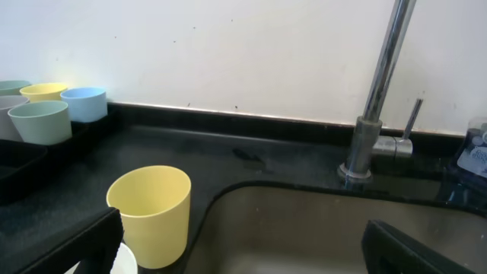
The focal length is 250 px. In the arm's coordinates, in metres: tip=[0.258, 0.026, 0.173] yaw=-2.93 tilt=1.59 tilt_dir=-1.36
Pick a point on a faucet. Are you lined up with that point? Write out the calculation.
Faucet: pixel (370, 144)
Where the gripper would land if it went straight down: below the picture
Offset right in the picture ≈ 0.195 m
Offset up in the picture ≈ 0.270 m
Picture right, in the arm's axes = (cos(yaw), sin(yaw)) = (cos(-2.93), sin(-2.93)) = (-0.978, -0.210)
Picture up, in the arm's axes = (-sin(yaw), cos(yaw)) = (0.210, -0.978)
Move = offset right * picture right + offset up * picture up = 0.195 * (-0.978, -0.210) + 0.270 * (0.210, -0.978) = (-0.134, -0.305) m
Target = tip + move = (0.258, 0.026) + (-0.134, -0.305) = (0.124, -0.279) m
Distance to move = sqrt((-0.134)^2 + (-0.305)^2) = 0.333 m
Lined up (within 0.02 m)? 0.333 >= 0.02, so no
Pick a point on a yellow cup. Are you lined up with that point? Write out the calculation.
Yellow cup: pixel (148, 193)
Where the gripper would land if it went straight down: below the picture
Offset right in the picture ≈ -0.104 m
Offset up in the picture ≈ 0.142 m
Picture right, in the arm's axes = (cos(yaw), sin(yaw)) = (cos(-2.93), sin(-2.93)) = (-0.978, -0.210)
Picture up, in the arm's axes = (-sin(yaw), cos(yaw)) = (0.210, -0.978)
Move = offset right * picture right + offset up * picture up = -0.104 * (-0.978, -0.210) + 0.142 * (0.210, -0.978) = (0.132, -0.117) m
Target = tip + move = (0.258, 0.026) + (0.132, -0.117) = (0.390, -0.091) m
Distance to move = sqrt(0.132^2 + (-0.117)^2) = 0.176 m
Lined up (within 0.02 m)? 0.176 >= 0.02, so no
